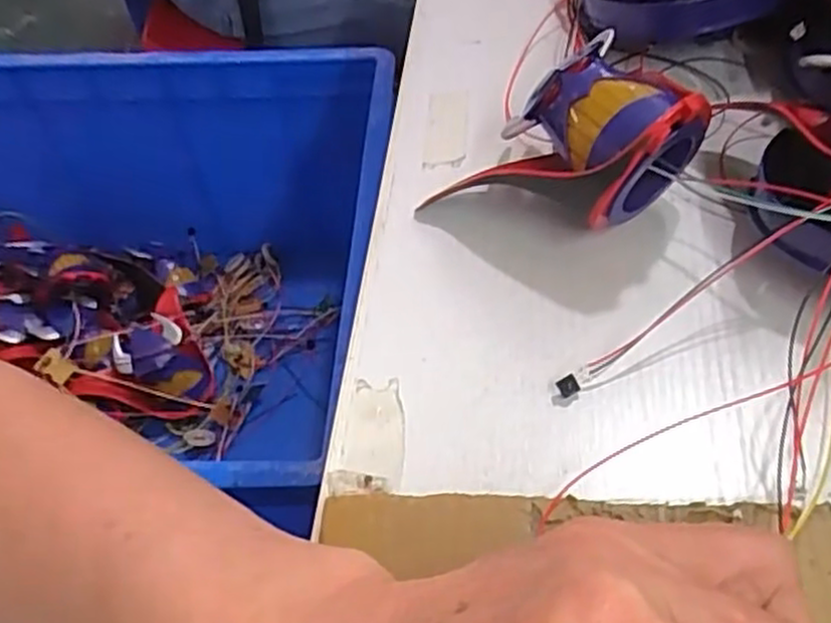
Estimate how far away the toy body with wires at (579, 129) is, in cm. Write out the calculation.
Edges: (418, 209), (709, 105)
True size ≈ 12.3 cm
Apparent size = √((709 - 418)² + (209 - 105)²) = 309 px
Focal length ≈ 770 px
Distance from the camera = focal length × true size / apparent size = 770 × 12.3 / 309 = 30.7 cm
